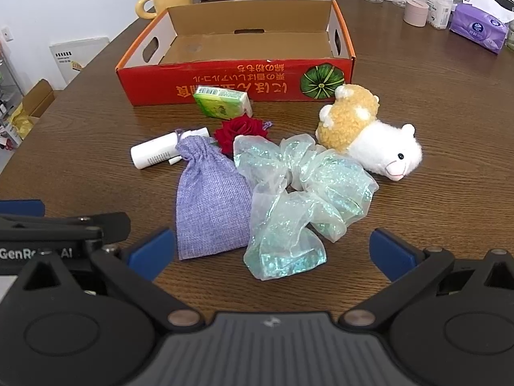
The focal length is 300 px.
(1) Applying a synthetic depth-of-field filter focused right near the lens, which would lose more detail, the purple tissue pack near column 478, row 28 or the white bottle near column 157, row 150?
A. the purple tissue pack
B. the white bottle
Solution: A
(2) Looking from the camera, where would a wedge on the plush sheep near column 370, row 134 stop it from drifting sideways into the purple drawstring pouch near column 209, row 199, right or left?
A. right
B. left
Solution: B
(3) The empty red cardboard box near column 177, row 84 would vanish from the frame earliest under a pan in which direction, right or left?
A. left
B. right
Solution: B
(4) Suppose the plush sheep near column 370, row 134 was accidentally set down in the purple tissue pack near column 478, row 28's spot. To return it, should it go right or left in this view?
A. left
B. right
Solution: A
(5) In normalised coordinates running from -1 at the left edge to +1 at the right edge, is the purple tissue pack near column 478, row 28's horizontal coordinate negative or positive?
A. positive
B. negative
Solution: A
